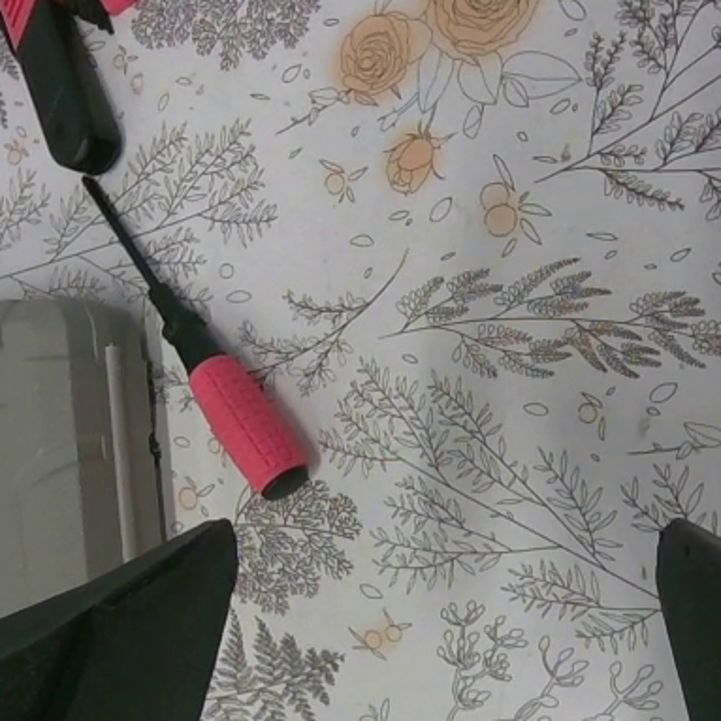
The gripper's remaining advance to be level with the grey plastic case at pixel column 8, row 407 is 98 mm.
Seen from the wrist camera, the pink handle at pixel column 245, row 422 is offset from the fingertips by 69 mm to the left.
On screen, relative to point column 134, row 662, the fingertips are higher.
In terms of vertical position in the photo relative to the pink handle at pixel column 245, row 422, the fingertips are further down.
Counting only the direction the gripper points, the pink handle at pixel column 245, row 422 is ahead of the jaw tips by 88 mm.
